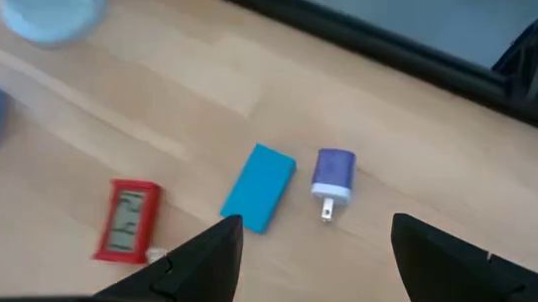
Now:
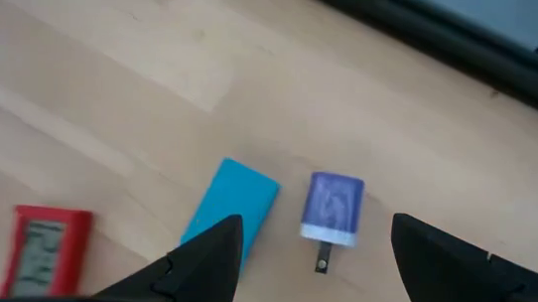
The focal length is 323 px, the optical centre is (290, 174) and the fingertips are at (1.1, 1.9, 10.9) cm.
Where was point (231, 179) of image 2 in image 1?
[261, 158]
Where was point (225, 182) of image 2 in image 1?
[257, 160]
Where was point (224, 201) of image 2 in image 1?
[256, 174]
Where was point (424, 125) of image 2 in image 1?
[402, 120]
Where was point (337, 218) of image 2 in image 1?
[337, 178]
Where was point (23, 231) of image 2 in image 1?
[117, 197]
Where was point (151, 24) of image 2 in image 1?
[203, 57]
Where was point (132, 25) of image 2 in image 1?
[190, 58]
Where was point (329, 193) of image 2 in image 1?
[331, 162]
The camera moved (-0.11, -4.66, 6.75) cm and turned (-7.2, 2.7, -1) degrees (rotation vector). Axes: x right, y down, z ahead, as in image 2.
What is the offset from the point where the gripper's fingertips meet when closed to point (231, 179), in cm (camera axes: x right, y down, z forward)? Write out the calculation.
Same point in image 1: (261, 158)
Lens distortion: small
With the camera's turn undone = (261, 158) rotated by (7.2, -2.7, 1) degrees = (246, 116)
Shift in y = 116 - 179 = -63 px
Pixels from centre = 116 - 174 = -58 px
Depth = (focal length * move down - pixels from centre * move ahead) / shift = (323 * (-4.66) - (-58) * 6.75) / (-63) = (-1505.18 - (-391.5)) / (-63) = -1113.68 / (-63) = 17.7 cm
Right of the camera = (x - centre x) * depth / focal length = (231 - 290) * 17.7 / 323 = -3.2 cm
Down from the camera = (y - centre y) * depth / focal length = (179 - 174) * 17.7 / 323 = 0.3 cm
Offset = (right, down, depth) - fingertips = (-3.2, 0.3, 17.7) - (1.1, 1.9, 10.9) = (-4.3, -1.6, 6.8) cm
Would the fingertips close on that exact spot? no
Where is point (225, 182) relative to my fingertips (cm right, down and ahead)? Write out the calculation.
Same point in image 1: (257, 160)
Lens distortion: small
With the camera's turn undone = (257, 160) rotated by (7.2, -2.7, 1) degrees = (242, 118)
Shift in y = 118 - 182 = -64 px
Pixels from centre = 118 - 174 = -56 px
Depth = (focal length * move down - pixels from centre * move ahead) / shift = (323 * (-4.66) - (-56) * 6.75) / (-64) = (-1505.18 - (-378)) / (-64) = -1127.18 / (-64) = 17.6 cm
Right of the camera = (x - centre x) * depth / focal length = (225 - 290) * 17.6 / 323 = -3.5 cm
Down from the camera = (y - centre y) * depth / focal length = (182 - 174) * 17.6 / 323 = 0.4 cm
Offset = (right, down, depth) - fingertips = (-3.5, 0.4, 17.6) - (1.1, 1.9, 10.9) = (-4.6, -1.5, 6.7) cm
Would the fingertips close on that exact spot? no
